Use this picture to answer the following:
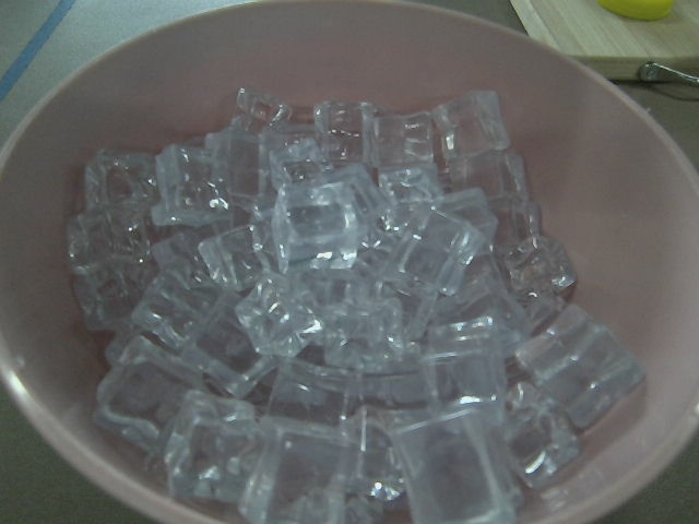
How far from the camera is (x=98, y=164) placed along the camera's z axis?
17.1 cm

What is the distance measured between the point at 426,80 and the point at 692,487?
194mm

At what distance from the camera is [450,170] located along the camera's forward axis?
0.216 metres

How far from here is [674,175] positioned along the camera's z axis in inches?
6.32

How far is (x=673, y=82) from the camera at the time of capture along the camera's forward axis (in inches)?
14.03

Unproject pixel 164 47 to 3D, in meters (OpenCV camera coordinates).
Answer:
(-0.069, -0.081, 0.190)

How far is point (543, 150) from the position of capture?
20.8 cm

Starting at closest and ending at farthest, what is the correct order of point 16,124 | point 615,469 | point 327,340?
point 615,469 → point 327,340 → point 16,124

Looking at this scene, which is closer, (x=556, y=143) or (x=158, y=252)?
(x=158, y=252)

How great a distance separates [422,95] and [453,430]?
0.146 metres

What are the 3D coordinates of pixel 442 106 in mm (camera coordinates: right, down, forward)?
(39, -67, 216)

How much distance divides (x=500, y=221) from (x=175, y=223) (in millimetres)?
126

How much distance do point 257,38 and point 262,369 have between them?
13.2 cm

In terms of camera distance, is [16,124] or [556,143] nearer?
[556,143]

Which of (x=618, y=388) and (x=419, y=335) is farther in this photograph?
(x=419, y=335)

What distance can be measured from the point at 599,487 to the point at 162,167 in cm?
16.4

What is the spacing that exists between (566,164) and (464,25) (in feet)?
0.226

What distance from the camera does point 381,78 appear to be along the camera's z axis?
21.9 centimetres

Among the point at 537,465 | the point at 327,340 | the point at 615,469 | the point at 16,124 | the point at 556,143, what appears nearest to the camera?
the point at 615,469

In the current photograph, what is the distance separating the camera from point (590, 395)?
0.147 meters

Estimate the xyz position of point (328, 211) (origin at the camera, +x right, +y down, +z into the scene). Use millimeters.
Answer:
(-7, -18, 174)

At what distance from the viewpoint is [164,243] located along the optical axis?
18.0cm

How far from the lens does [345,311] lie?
16.9 centimetres
